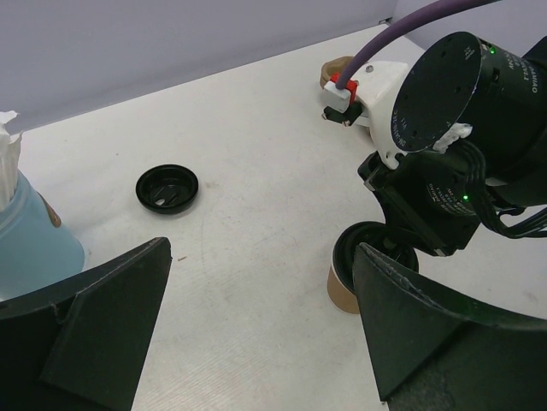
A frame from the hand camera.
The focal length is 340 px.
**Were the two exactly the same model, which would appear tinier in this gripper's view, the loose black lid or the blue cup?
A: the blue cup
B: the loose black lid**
B

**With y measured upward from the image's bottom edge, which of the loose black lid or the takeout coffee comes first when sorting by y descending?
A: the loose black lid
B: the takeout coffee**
A

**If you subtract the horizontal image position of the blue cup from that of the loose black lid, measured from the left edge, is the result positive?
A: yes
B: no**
A

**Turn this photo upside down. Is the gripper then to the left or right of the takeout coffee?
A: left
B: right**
B

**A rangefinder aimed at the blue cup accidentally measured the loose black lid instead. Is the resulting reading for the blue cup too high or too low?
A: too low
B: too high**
B

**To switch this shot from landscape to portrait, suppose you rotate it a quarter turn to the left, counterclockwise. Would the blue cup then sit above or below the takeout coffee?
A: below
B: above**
A

